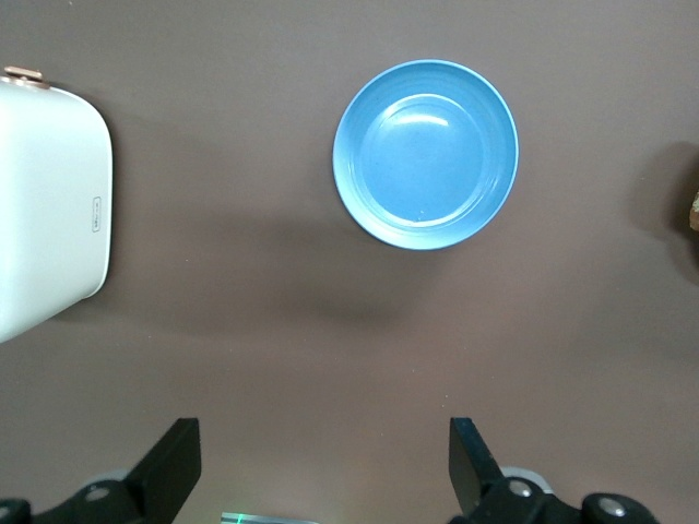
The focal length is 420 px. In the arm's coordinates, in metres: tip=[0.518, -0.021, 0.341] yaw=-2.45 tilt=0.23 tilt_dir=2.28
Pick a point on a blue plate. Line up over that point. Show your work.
Blue plate: pixel (426, 152)
Going straight down, the gripper lands at: (342, 224)
Gap right in the picture ≈ 0.095 m
Gap up in the picture ≈ 0.081 m
Picture right, in the arm's axes = (cos(yaw), sin(yaw)) = (cos(-2.45), sin(-2.45)) = (-0.770, -0.638)
Picture up, in the arm's axes = (-sin(yaw), cos(yaw)) = (0.638, -0.770)
Move = gap right · picture right + gap up · picture up = 0.095 · (-0.770, -0.638) + 0.081 · (0.638, -0.770) = (-0.021, -0.123) m
Target = tip + move = (0.518, -0.021) + (-0.021, -0.123) = (0.497, -0.144) m
Length of the move = √((-0.021)² + (-0.123)²) = 0.125 m
Already lined up (within 0.02 m)? 0.125 ≥ 0.02, so no
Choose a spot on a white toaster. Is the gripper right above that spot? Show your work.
White toaster: pixel (55, 137)
Going straight down, the gripper lands at: (342, 224)
Gap right in the picture ≈ -0.249 m
Gap up in the picture ≈ 0.107 m
Picture right, in the arm's axes = (cos(yaw), sin(yaw)) = (cos(-2.45), sin(-2.45)) = (-0.770, -0.638)
Picture up, in the arm's axes = (-sin(yaw), cos(yaw)) = (0.638, -0.770)
Move = gap right · picture right + gap up · picture up = -0.249 · (-0.770, -0.638) + 0.107 · (0.638, -0.770) = (0.260, 0.076) m
Target = tip + move = (0.518, -0.021) + (0.260, 0.076) = (0.778, 0.055) m
Length of the move = √(0.260² + 0.076²) = 0.271 m
Lined up (within 0.02 m)? 0.271 ≥ 0.02, so no
